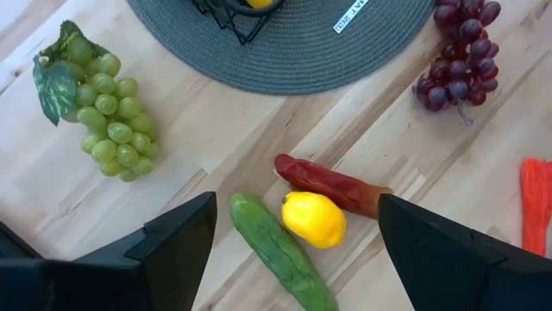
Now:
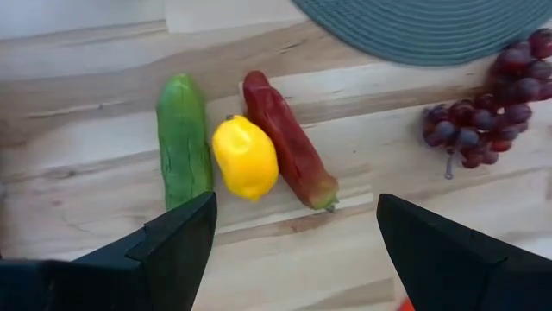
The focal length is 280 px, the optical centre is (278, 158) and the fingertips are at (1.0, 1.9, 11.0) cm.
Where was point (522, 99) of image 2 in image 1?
[474, 37]
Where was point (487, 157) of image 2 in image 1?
[487, 87]
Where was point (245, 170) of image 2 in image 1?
[319, 228]
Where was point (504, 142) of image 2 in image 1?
[489, 70]
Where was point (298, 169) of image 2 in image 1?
[354, 199]
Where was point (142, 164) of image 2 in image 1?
[249, 268]
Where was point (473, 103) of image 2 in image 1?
[443, 58]
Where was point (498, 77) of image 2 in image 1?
[446, 27]
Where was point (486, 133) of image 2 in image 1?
[470, 73]
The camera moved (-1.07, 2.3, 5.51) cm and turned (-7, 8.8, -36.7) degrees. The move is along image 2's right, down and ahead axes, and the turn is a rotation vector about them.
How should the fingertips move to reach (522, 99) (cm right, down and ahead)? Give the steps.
Same point in image 1: (474, 37)
Lens distortion: small
Without the rotation = (474, 37) rotated by (7, -8.8, 36.7) degrees = (462, 133)
Parallax in x = 462 - 522 = -60 px
Pixels from centre = 462 - 278 = 184 px
Depth = (focal length * move right - pixels from centre * move ahead) / parallax = (280 * (-1.07) - 184 * 5.51) / (-60) = (-299.6 - 1013.84) / (-60) = -1313.44 / (-60) = 21.9 cm
Right of the camera: about 19.4 cm
Down from the camera: about -4.6 cm
From the fingertips = (right, down, depth) - fingertips = (19.4, -4.6, 21.9) - (1.0, 1.9, 11.0) = (18.4, -6.5, 10.9) cm
Between the fingers? no
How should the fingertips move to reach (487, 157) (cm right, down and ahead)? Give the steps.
Same point in image 1: (487, 87)
Lens distortion: small
Without the rotation = (487, 87) rotated by (7, -8.8, 36.7) degrees = (441, 177)
Parallax in x = 441 - 487 = -46 px
Pixels from centre = 441 - 278 = 163 px
Depth = (focal length * move right - pixels from centre * move ahead) / parallax = (280 * (-1.07) - 163 * 5.51) / (-46) = (-299.6 - 898.13) / (-46) = -1197.73 / (-46) = 26.0 cm
Right of the camera: about 19.7 cm
Down from the camera: about 0.0 cm
From the fingertips = (right, down, depth) - fingertips = (19.7, 0.0, 26.0) - (1.0, 1.9, 11.0) = (18.7, -1.9, 15.0) cm
Between the fingers? no
